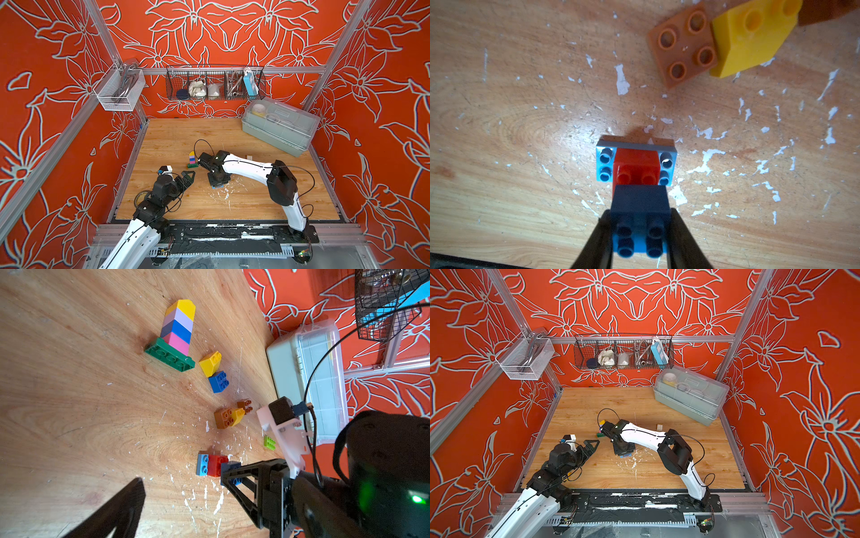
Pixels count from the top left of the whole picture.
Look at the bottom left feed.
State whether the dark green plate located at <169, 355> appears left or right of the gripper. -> left
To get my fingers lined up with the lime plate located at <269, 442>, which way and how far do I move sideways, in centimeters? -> right: 16.8
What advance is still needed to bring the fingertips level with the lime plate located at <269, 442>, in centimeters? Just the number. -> 30.9
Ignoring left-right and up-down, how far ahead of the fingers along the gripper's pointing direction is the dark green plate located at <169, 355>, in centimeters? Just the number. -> 14.9
